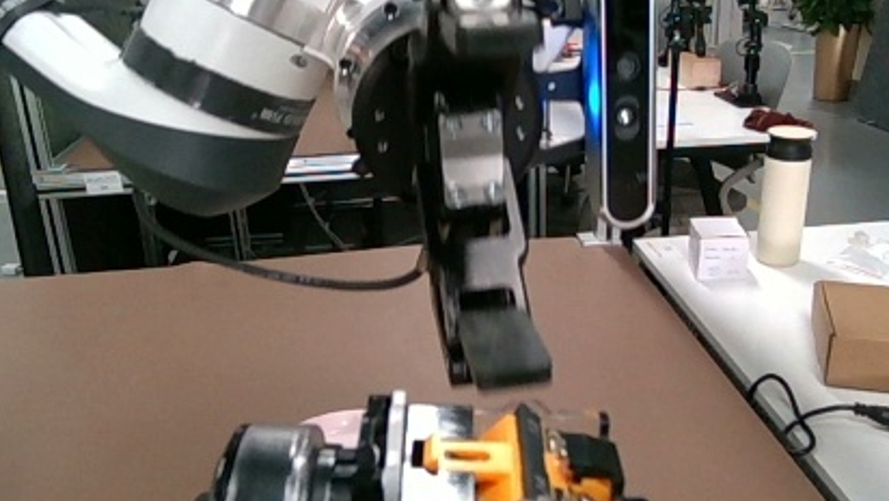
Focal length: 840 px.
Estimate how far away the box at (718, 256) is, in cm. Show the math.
Actual size ≈ 9.6 cm
Opposite edges: (718, 219), (718, 279)
Size in pixels = 279 − 219 = 60 px
Distance = focal length × actual size ÷ size in pixels = 840 × 9.6 ÷ 60 = 134.4 cm
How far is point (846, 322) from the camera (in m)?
0.993
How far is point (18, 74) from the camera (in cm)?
41.6
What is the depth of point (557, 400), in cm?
96.0
